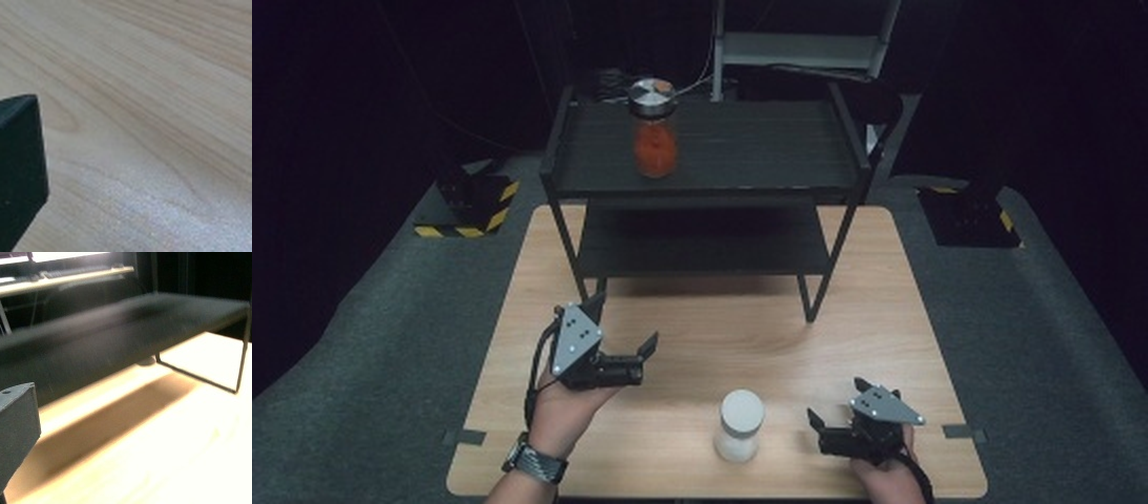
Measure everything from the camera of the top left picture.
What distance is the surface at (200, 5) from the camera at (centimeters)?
13.5

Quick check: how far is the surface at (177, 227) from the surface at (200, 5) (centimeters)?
7.1

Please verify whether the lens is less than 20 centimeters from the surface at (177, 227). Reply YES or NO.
YES.

